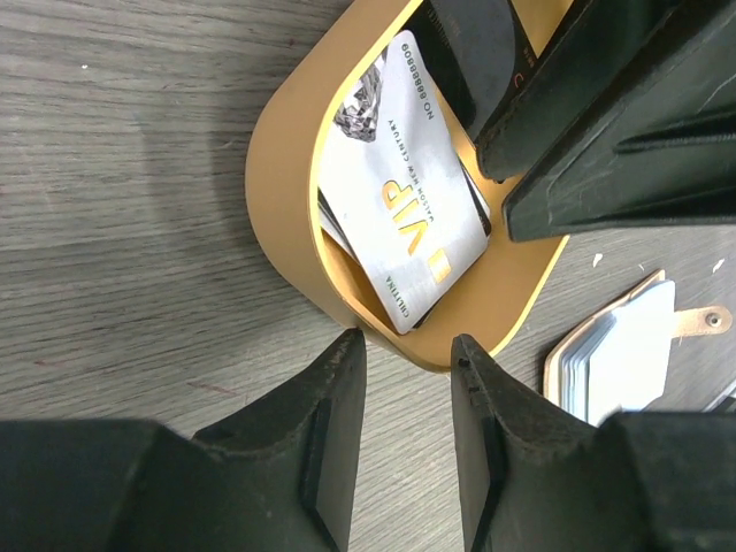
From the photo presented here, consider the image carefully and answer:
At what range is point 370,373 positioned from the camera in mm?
187

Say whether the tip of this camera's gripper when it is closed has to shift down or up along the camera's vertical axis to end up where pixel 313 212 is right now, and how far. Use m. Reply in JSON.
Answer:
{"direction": "up", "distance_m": 0.033}

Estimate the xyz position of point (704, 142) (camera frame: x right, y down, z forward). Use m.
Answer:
(0.083, -0.033, 0.114)

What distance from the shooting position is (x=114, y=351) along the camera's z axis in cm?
13.3

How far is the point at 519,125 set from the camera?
0.527 ft

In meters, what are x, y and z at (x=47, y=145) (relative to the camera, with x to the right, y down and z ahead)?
(-0.071, -0.029, 0.117)

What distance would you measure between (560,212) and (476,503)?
83 millimetres

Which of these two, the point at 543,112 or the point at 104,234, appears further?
the point at 543,112

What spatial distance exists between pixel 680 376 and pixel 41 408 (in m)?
0.456

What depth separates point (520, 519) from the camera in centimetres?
5.8

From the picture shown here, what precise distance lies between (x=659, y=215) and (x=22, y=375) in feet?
0.538

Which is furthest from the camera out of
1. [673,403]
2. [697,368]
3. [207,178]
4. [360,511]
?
[697,368]

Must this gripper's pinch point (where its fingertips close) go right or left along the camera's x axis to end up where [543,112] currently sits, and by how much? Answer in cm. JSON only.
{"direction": "right", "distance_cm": 4.6}

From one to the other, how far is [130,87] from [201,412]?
0.089 metres

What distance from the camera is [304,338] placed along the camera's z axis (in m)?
0.167

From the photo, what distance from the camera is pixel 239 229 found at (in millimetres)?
147

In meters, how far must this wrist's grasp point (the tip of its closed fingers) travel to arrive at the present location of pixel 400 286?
0.023

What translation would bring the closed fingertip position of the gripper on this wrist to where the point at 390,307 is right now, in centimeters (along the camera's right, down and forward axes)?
(-0.4, -0.8, 1.6)

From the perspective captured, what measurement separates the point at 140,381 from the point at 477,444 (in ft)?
0.324

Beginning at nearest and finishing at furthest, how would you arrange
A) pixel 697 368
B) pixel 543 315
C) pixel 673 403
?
pixel 543 315
pixel 673 403
pixel 697 368

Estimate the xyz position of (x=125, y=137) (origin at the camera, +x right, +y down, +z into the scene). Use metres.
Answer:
(-0.058, -0.034, 0.126)

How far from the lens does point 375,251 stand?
15.8cm

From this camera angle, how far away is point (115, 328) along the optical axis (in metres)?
0.132

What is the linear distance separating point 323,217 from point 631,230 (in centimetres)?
23.7

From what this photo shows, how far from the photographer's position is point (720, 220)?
123 millimetres

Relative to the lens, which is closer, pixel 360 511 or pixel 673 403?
pixel 360 511
